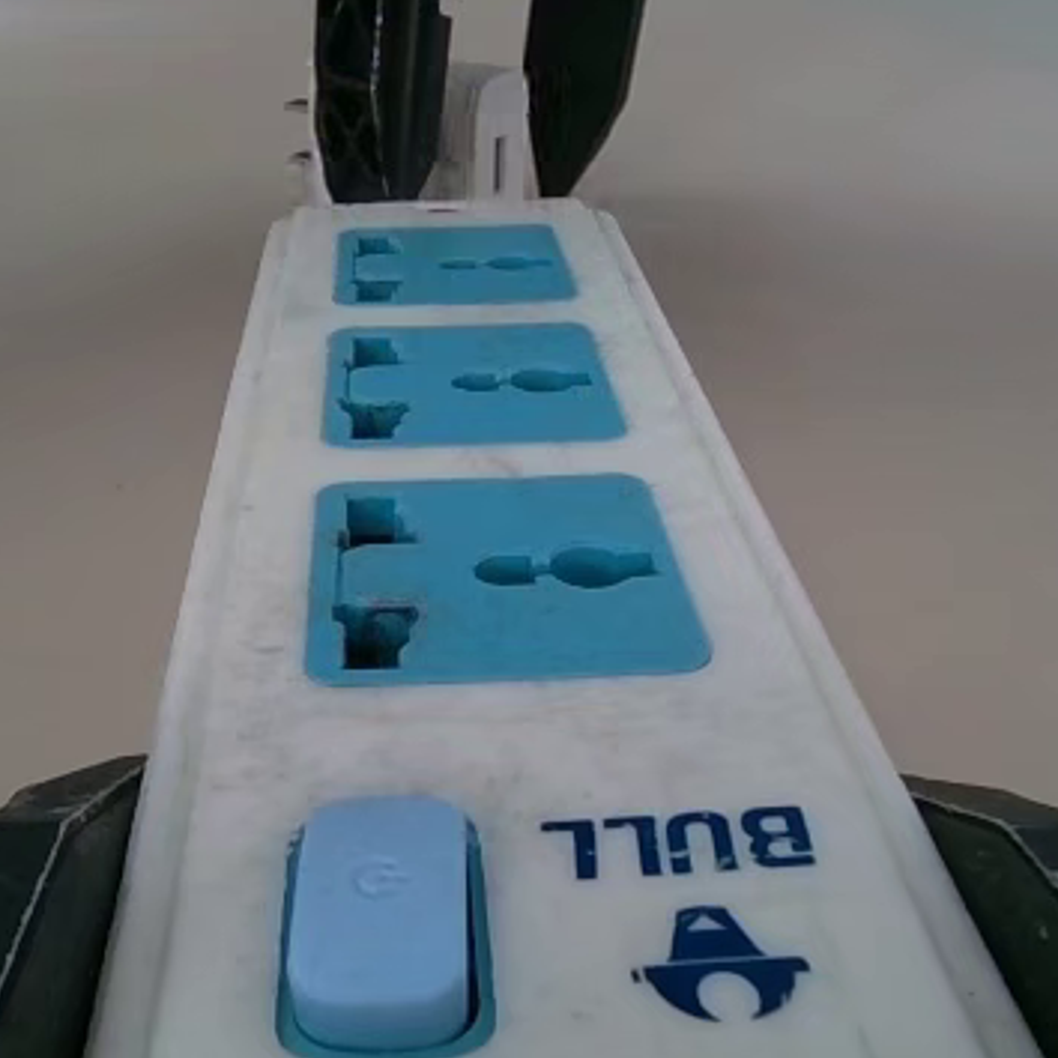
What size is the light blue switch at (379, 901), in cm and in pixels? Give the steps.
Real size ≈ 1.6 cm
Opposite edges: (379, 799), (379, 1050)
Size in the image = 1050 − 799 = 251 px
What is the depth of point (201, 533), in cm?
11.0
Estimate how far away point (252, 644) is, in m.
0.094
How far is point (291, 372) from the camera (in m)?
0.136
